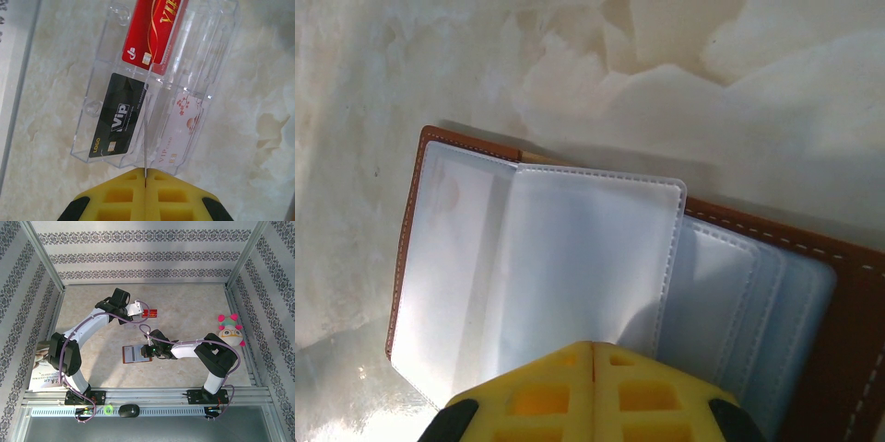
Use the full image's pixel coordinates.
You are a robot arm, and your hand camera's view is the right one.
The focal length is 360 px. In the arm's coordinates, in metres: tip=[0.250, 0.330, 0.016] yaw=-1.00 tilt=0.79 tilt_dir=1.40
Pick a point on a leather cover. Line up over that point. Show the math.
Leather cover: pixel (849, 304)
Spot straight below the gripper: (609, 354)
Offset right in the picture ≈ 0.055 m
Offset up in the picture ≈ 0.018 m
Picture right, in the arm's axes = (cos(yaw), sin(yaw)) = (cos(-1.00), sin(-1.00)) = (0.540, -0.841)
Picture up, in the arm's axes = (-sin(yaw), cos(yaw)) = (0.841, 0.540)
Move = offset right · picture right + offset up · picture up = 0.055 · (0.540, -0.841) + 0.018 · (0.841, 0.540) = (0.045, -0.037) m
New position = tip + move = (0.250, 0.330) + (0.045, -0.037) = (0.295, 0.293) m
Length of the move = √(0.045² + (-0.037)²) = 0.058 m
Lined up already (within 0.02 m)? 0.058 ≥ 0.02, so no
